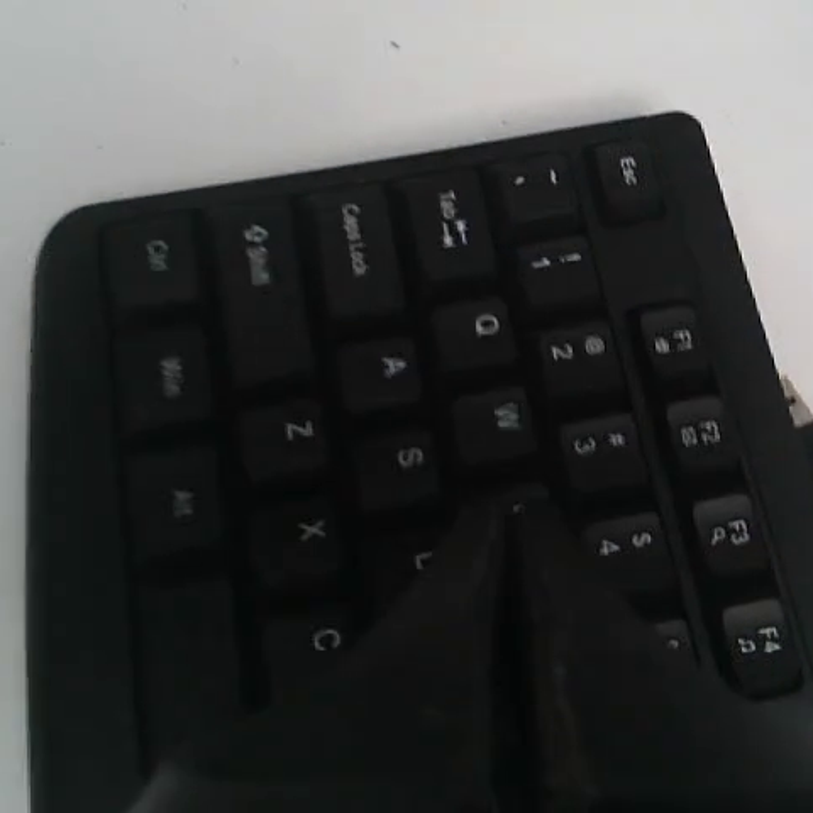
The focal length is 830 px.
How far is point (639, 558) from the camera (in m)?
0.149
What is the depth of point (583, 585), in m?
0.090
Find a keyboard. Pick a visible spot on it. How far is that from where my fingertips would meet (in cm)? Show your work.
Where the fingertips would meet: pixel (508, 608), depth ≈ 12.0 cm
Keyboard: pixel (287, 368), depth ≈ 15.5 cm
Ahead = object depth - fingertip depth = 15.5 - 12.0 = 3.5 cm
Right of the fingertips ≈ -4.1 cm
Down from the fingertips ≈ -3.5 cm
Total distance = sqrt(ahead^2 + right^2 + down^2) = sqrt(3.5^2 + (-4.1)^2 + (-3.5)^2) = 6.4 cm
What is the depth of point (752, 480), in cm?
15.6
